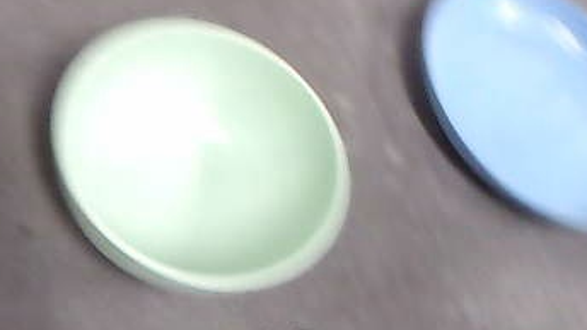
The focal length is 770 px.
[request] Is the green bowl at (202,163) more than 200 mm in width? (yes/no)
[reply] no
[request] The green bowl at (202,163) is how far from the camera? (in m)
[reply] 0.401 m
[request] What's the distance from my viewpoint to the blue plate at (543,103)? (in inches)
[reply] 21.7 in
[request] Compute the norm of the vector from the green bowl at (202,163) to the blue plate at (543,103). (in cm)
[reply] 27.5 cm
